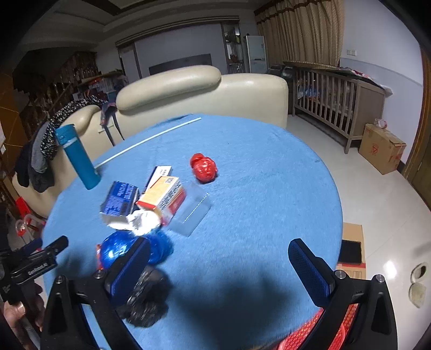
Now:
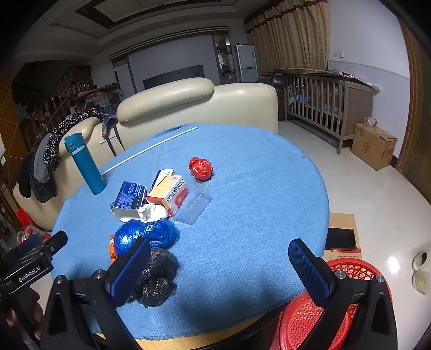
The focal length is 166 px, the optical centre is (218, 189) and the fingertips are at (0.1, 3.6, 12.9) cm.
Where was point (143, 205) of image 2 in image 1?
[133, 211]
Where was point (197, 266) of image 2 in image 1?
[192, 288]
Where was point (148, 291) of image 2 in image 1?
[136, 314]
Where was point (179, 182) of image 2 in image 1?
[175, 186]
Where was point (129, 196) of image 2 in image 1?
[119, 200]
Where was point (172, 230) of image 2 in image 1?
[164, 245]
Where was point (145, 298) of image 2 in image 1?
[133, 320]
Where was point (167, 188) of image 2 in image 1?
[160, 193]
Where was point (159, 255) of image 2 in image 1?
[148, 277]
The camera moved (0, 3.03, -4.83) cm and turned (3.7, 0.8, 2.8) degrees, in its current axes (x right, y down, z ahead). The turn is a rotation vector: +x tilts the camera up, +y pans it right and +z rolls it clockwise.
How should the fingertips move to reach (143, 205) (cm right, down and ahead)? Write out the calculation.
Same point in image 1: (133, 211)
Lens distortion: too large to triangulate
Depth by eye: about 31.2 cm
Right of the camera: about -15.2 cm
Down from the camera: about 3.2 cm
From the fingertips = (right, down, depth) - fingertips = (-15.2, 3.2, 31.2) - (0.1, 3.6, 12.9) = (-15.3, -0.4, 18.3) cm
Between the fingers? no
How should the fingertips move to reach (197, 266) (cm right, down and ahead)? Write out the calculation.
Same point in image 1: (192, 288)
Lens distortion: too large to triangulate
Depth by eye: about 23.4 cm
Right of the camera: about -3.1 cm
Down from the camera: about 11.8 cm
From the fingertips = (right, down, depth) - fingertips = (-3.1, 11.8, 23.4) - (0.1, 3.6, 12.9) = (-3.2, 8.2, 10.5) cm
Between the fingers? no
